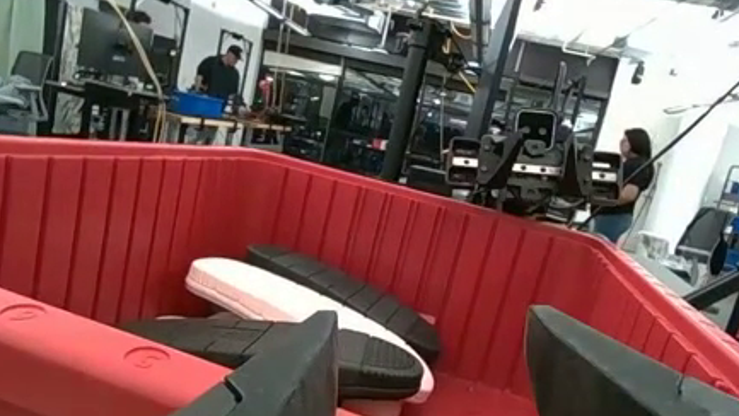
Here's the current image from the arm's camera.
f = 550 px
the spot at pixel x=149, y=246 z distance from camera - 0.52 meters
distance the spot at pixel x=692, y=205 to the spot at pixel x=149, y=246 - 5.45 meters
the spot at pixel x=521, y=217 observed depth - 0.63 meters
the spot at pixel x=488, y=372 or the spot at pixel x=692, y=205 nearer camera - the spot at pixel x=488, y=372
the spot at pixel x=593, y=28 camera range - 5.63 meters
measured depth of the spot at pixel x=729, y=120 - 4.92 meters
